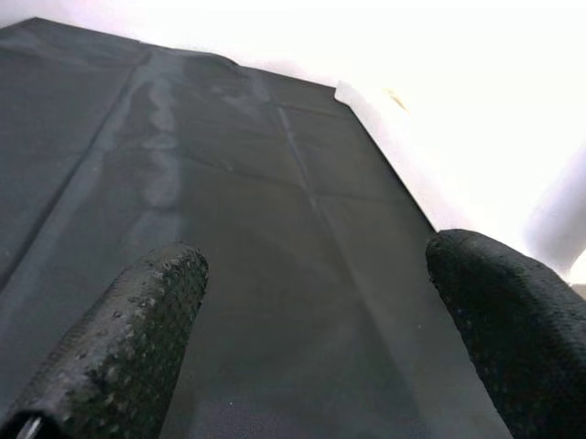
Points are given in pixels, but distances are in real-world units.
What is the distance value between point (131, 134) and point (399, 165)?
28.7cm

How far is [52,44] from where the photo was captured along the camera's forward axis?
0.51m

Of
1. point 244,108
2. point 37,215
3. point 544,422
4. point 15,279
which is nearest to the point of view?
point 544,422

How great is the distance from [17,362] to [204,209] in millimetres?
151

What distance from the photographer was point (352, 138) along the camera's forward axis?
536 millimetres

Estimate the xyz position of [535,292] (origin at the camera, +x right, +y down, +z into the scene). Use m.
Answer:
(0.043, 0.013, 0.066)

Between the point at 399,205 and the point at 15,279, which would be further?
the point at 399,205

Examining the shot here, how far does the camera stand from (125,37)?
631mm

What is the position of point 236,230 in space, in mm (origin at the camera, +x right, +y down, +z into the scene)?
(-43, 8, 271)

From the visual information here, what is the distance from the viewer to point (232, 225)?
0.897ft

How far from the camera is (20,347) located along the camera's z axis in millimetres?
158

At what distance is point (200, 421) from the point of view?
0.15 meters

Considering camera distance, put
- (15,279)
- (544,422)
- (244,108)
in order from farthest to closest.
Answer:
(244,108) → (15,279) → (544,422)

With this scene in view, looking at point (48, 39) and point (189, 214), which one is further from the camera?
point (48, 39)

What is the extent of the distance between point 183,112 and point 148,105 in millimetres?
39

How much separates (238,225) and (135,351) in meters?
0.22

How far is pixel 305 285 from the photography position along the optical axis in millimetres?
240

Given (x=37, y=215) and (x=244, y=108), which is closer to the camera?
(x=37, y=215)

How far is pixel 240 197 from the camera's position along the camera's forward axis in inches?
12.28

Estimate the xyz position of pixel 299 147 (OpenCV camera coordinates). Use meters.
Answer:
(0.004, -0.085, 0.449)

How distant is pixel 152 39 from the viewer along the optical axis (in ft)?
2.09

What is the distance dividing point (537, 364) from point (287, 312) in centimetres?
16.2

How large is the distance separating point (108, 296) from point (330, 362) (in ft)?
0.49
